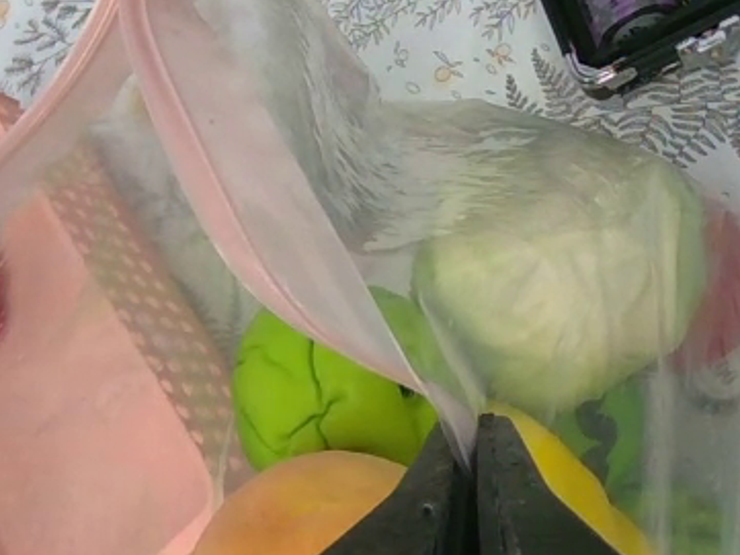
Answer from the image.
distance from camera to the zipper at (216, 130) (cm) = 14
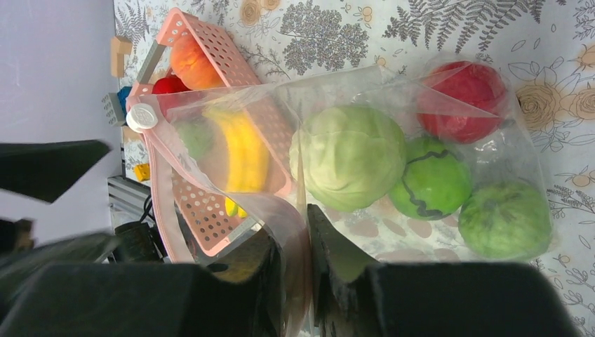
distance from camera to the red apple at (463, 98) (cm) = 26
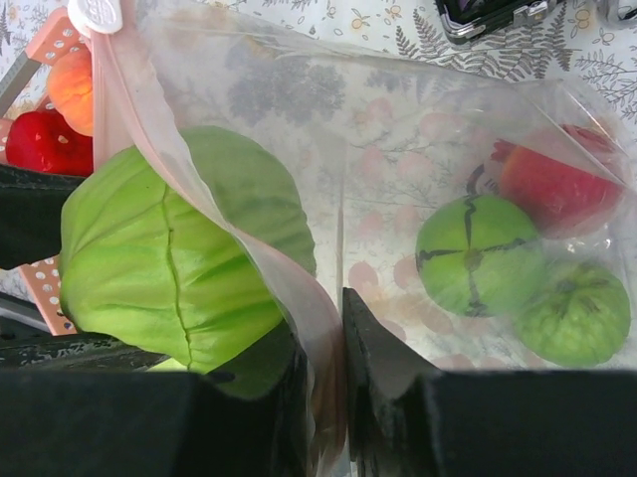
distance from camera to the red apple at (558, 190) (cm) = 29
